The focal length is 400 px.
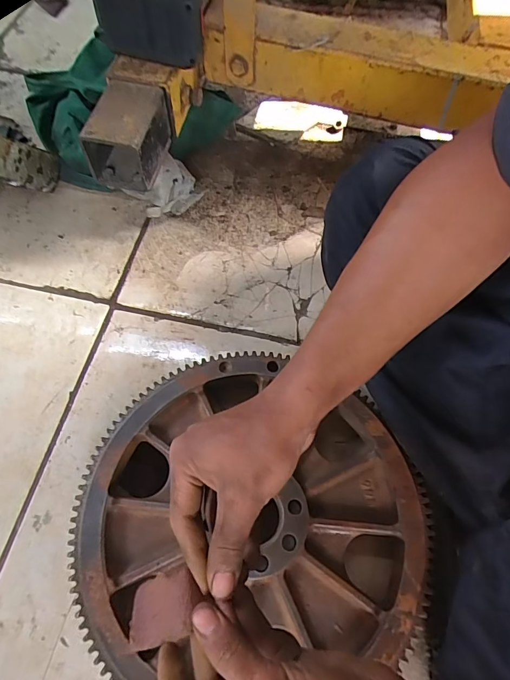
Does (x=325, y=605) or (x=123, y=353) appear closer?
(x=325, y=605)

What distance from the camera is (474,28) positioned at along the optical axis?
48.9cm

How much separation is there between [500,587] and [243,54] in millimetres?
605

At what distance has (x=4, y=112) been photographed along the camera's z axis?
621 millimetres

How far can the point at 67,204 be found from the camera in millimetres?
564

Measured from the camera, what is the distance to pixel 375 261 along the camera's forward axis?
0.28 metres

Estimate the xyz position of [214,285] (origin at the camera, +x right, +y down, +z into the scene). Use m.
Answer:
(-0.053, -0.071, 0.525)

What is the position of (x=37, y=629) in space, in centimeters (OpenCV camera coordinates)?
(-19.4, 25.8, 35.6)

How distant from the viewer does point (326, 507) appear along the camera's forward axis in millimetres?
376

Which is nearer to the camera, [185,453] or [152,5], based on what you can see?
[185,453]

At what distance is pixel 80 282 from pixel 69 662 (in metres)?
0.40

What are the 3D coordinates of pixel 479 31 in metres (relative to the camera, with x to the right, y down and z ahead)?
(0.271, -0.372, 0.484)

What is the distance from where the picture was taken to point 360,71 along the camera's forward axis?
0.47 metres

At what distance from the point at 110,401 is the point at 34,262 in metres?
0.23

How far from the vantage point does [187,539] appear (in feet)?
0.87

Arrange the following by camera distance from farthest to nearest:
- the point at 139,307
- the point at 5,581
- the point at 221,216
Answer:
1. the point at 221,216
2. the point at 139,307
3. the point at 5,581

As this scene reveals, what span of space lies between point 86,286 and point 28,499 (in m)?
0.26

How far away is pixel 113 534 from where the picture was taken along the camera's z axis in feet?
1.16

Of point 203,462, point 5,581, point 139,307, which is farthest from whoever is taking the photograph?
point 139,307

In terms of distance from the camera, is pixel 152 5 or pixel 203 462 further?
pixel 152 5

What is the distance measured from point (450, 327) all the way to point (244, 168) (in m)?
0.42

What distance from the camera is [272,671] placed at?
21.6cm

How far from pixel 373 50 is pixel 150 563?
58.6 cm
